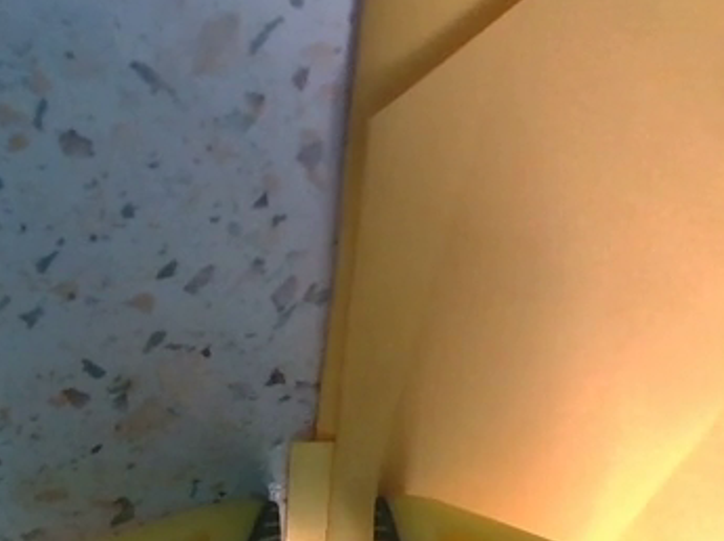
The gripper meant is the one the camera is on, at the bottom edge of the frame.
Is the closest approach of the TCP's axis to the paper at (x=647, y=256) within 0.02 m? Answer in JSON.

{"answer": false}

